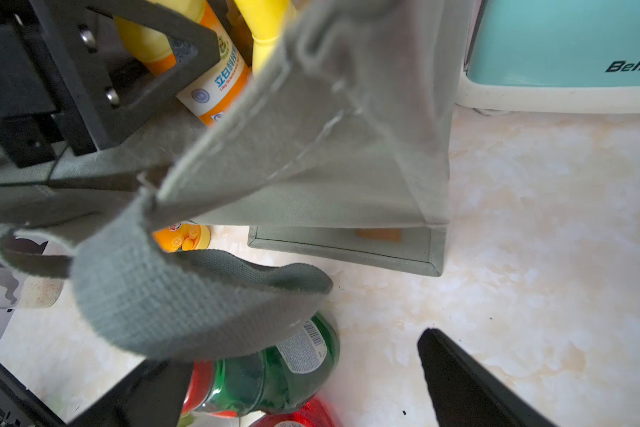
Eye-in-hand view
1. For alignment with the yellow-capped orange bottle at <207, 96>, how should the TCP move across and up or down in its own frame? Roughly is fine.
left 3 in and up 3 in
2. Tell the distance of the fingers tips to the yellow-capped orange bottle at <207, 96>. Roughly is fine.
6 in
